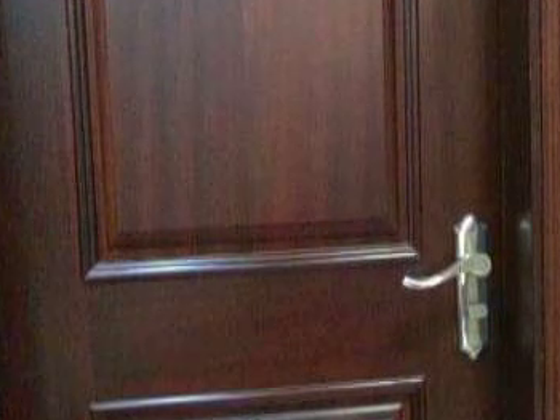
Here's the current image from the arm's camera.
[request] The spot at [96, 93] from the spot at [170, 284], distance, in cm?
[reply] 20.9 cm
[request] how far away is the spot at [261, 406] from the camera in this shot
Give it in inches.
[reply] 28.3 in
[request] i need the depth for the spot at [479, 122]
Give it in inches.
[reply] 27.4 in
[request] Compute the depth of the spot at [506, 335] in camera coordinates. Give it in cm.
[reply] 67.1 cm
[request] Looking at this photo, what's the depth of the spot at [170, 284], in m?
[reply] 0.729 m
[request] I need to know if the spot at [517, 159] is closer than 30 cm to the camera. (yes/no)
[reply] no
